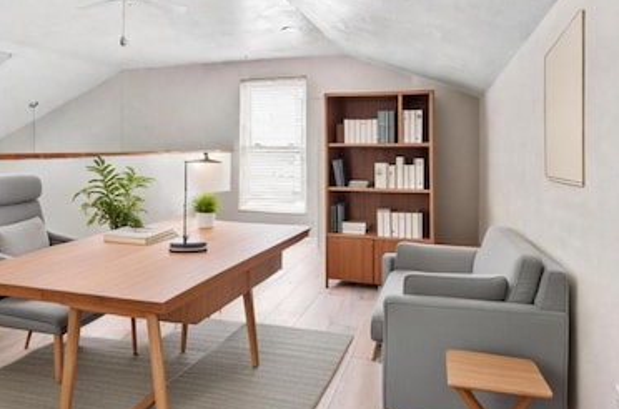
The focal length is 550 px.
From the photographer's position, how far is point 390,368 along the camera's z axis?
8.19 ft

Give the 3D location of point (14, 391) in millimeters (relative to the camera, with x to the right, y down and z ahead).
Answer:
(-1498, 951, 2625)

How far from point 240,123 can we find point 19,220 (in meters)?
3.89

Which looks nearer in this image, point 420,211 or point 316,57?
point 420,211

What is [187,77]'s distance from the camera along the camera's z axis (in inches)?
274

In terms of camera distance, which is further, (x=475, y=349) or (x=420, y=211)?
(x=420, y=211)

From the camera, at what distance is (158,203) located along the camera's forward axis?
5677 mm

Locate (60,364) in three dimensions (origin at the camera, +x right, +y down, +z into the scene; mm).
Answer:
(-1319, 851, 2768)

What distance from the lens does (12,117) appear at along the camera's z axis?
670 centimetres

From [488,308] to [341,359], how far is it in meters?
1.19

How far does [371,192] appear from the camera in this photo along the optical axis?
5362 millimetres

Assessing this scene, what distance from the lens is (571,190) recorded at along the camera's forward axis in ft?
7.12

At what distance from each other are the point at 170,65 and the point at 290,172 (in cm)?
214

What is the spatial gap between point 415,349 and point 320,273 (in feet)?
10.1

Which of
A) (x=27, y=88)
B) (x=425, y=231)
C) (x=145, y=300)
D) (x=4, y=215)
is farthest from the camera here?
(x=27, y=88)

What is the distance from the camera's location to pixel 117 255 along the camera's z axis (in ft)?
8.53

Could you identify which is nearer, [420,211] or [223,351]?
[223,351]

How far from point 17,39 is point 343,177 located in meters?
3.57

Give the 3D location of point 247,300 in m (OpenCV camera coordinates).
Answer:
(-0.37, 0.55, 3.16)

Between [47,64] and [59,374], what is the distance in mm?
4584

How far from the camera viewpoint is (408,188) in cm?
507

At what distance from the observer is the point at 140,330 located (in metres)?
3.66

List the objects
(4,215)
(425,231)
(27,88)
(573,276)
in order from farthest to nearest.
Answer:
(27,88) > (425,231) > (4,215) > (573,276)
